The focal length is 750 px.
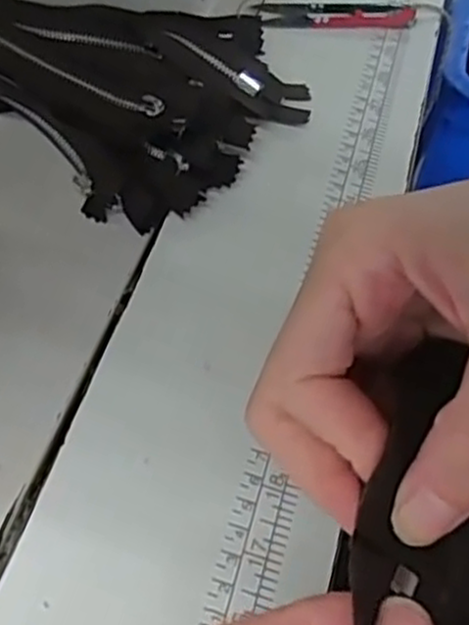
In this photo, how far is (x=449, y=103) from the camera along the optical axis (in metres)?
0.519

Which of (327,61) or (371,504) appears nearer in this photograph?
(371,504)

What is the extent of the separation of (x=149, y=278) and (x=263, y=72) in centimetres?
13.9

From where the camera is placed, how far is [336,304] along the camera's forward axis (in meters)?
0.178

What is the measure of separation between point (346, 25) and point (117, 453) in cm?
29.4

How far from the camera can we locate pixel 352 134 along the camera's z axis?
15.85 inches

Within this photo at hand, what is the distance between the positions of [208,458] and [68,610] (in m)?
0.070

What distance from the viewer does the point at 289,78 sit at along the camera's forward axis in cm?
41.2

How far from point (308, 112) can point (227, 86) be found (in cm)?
5.1

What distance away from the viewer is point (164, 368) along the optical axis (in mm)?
327

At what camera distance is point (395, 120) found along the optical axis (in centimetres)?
41.3

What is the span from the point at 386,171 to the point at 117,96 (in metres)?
0.148

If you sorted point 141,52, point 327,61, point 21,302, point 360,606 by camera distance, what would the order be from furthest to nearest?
1. point 327,61
2. point 141,52
3. point 21,302
4. point 360,606

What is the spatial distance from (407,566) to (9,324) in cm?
21.4

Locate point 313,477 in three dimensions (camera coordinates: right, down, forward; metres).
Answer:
(0.019, 0.038, 0.187)

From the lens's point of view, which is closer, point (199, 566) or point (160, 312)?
point (199, 566)

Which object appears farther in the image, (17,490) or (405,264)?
(17,490)

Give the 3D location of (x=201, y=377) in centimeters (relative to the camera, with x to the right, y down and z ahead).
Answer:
(-1.4, 2.6, 32.5)

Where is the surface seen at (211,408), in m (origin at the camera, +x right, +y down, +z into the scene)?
(-0.009, 0.037, 0.319)

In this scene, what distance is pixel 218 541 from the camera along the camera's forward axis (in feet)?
0.966

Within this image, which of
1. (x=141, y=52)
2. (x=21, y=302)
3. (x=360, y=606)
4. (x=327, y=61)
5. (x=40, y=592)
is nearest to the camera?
(x=360, y=606)

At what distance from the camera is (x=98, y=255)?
35.3 centimetres

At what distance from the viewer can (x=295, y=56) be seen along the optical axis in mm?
423
